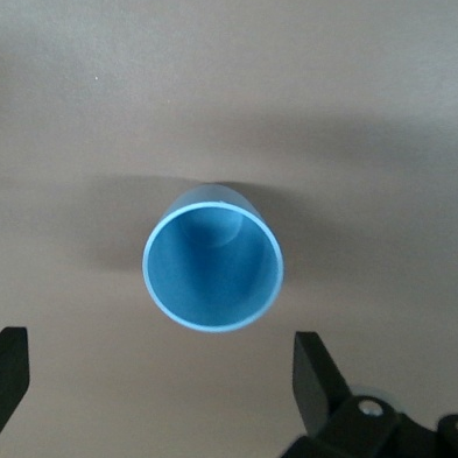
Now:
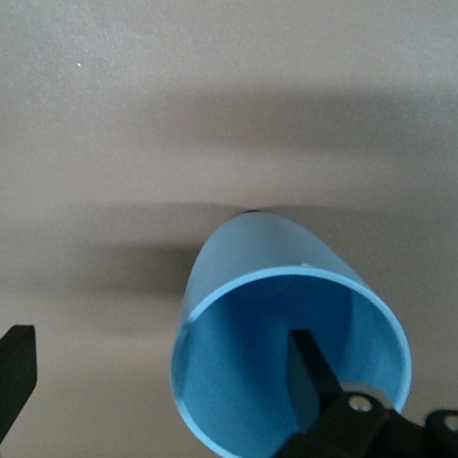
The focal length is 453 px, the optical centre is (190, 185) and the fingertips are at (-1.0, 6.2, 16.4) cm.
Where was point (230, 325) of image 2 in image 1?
[182, 243]
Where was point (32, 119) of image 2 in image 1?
[61, 113]
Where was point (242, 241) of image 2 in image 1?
[195, 196]
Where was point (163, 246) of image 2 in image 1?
[147, 205]
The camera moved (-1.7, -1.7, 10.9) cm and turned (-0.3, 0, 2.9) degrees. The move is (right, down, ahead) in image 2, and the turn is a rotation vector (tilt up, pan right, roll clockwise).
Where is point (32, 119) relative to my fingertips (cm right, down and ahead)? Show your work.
Match in image 1: (61, 113)
Lens distortion: small, but the parallax is too slight for a reliable depth
Estimated depth ~ 23.7 cm
Right of the camera = (x - centre x) * depth / focal length = (32 - 190) * 23.7 / 453 = -8.3 cm
Down from the camera = (y - centre y) * depth / focal length = (119 - 185) * 23.7 / 453 = -3.5 cm
From the fingertips = (right, down, depth) - fingertips = (-8.3, -3.5, 23.7) - (-1.0, 6.2, 16.4) = (-7.3, -9.7, 7.3) cm
Would closing now pinch that exact spot? no
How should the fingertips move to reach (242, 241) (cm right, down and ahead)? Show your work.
Match in image 1: (195, 196)
Lens distortion: small
Without the rotation = (195, 196) rotated by (0.3, 0, -2.9) degrees = (195, 193)
Shift in y = 193 - 241 = -48 px
Pixels from centre = 193 - 185 = 8 px
Depth = (focal length * move down - pixels from centre * move ahead) / shift = (453 * (-1.7) - 8 * 10.9) / (-48) = (-770.1 - 87.2) / (-48) = -857.3 / (-48) = 17.9 cm
Right of the camera = (x - centre x) * depth / focal length = (242 - 190) * 17.9 / 453 = 2.1 cm
Down from the camera = (y - centre y) * depth / focal length = (241 - 185) * 17.9 / 453 = 2.2 cm
From the fingertips = (right, down, depth) - fingertips = (2.1, 2.2, 17.9) - (-1.0, 6.2, 16.4) = (3.1, -4.0, 1.5) cm
Would closing now pinch that exact spot? no
